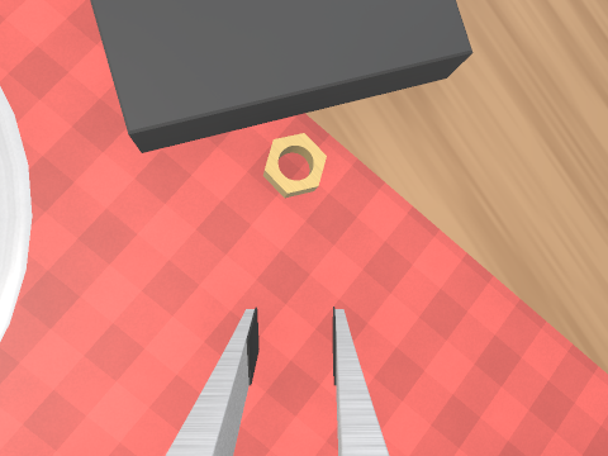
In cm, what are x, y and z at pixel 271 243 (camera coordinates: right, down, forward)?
(-1.1, 0.6, 18.4)

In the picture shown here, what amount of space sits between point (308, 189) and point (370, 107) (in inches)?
1.70

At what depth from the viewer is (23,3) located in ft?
0.60

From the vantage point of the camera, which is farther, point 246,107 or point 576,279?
point 576,279

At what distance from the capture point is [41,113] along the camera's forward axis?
0.585ft

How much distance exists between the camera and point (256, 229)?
18.4cm

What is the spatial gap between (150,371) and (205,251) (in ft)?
0.14

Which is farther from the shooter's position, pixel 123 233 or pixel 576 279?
pixel 576 279

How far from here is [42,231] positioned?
17.4cm

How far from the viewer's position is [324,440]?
179 millimetres

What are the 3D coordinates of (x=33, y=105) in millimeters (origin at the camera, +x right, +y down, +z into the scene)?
(-91, -41, 178)

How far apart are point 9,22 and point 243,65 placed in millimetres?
85

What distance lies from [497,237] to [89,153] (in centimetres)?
15.1

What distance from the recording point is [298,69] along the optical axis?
0.546 feet

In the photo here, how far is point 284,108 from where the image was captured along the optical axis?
0.579 ft

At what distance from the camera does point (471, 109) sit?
0.657ft

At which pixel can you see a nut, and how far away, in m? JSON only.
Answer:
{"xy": [299, 148], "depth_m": 0.182}
